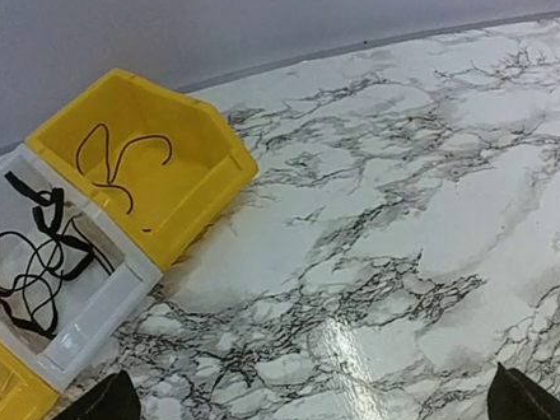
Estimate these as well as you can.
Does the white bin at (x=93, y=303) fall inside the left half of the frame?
yes
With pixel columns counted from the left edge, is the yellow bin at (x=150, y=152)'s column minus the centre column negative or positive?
negative
